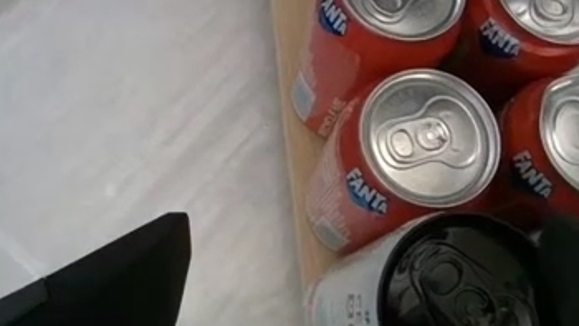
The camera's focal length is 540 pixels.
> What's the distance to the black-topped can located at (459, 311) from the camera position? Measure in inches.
approximately 5.8 in
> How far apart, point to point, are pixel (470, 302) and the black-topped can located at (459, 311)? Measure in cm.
approximately 0.5 cm
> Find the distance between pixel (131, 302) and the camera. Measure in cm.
approximately 8.2 cm
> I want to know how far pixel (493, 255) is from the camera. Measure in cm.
approximately 15.2 cm
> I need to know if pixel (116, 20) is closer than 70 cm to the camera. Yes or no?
yes
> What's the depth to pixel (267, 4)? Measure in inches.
approximately 15.3 in
